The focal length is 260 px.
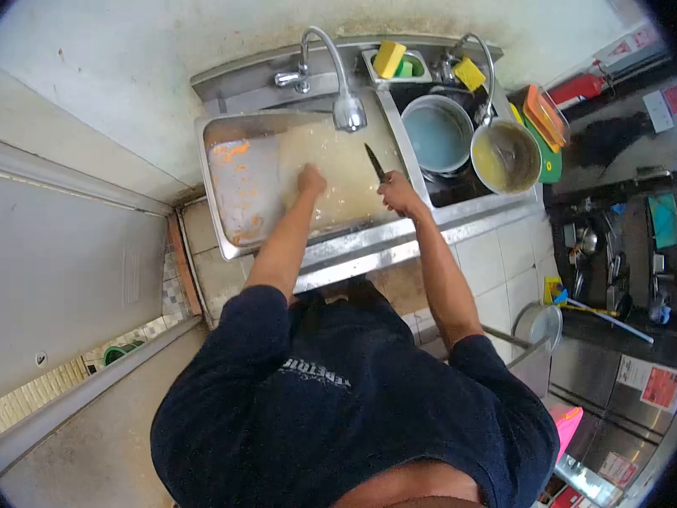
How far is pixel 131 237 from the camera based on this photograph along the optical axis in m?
0.922

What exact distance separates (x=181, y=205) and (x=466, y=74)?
1420 millimetres

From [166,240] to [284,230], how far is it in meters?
1.208

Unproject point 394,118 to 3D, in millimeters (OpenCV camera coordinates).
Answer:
(159, -375, 645)

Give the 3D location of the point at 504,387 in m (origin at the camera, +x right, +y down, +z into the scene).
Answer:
(0.204, 0.160, 0.239)

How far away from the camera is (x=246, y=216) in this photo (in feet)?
1.909

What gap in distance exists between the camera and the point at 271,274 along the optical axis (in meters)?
0.380

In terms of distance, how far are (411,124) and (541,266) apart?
63.61 inches

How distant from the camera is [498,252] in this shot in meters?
1.568

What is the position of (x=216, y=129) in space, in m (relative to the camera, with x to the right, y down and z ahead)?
(-0.275, -0.287, 0.500)

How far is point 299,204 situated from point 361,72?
0.475m

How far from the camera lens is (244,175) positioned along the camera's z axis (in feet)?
1.962

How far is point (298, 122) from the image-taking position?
0.654 metres

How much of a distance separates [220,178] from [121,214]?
0.725 meters

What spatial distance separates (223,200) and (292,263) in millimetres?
275

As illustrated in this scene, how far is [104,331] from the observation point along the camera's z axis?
84.3 centimetres

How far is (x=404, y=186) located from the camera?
47.8cm

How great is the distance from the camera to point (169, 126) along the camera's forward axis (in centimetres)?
59.8
